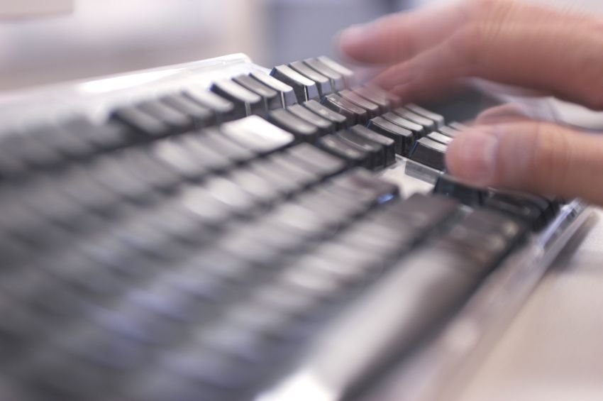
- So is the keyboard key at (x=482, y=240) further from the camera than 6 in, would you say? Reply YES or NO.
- YES
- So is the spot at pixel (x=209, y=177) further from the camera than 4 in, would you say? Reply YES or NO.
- YES
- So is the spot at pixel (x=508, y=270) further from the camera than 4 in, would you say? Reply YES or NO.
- YES
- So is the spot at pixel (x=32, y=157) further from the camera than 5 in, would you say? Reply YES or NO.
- YES
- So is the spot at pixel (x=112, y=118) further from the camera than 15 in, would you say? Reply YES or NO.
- NO
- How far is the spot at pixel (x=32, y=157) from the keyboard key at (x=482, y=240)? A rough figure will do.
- 4 in
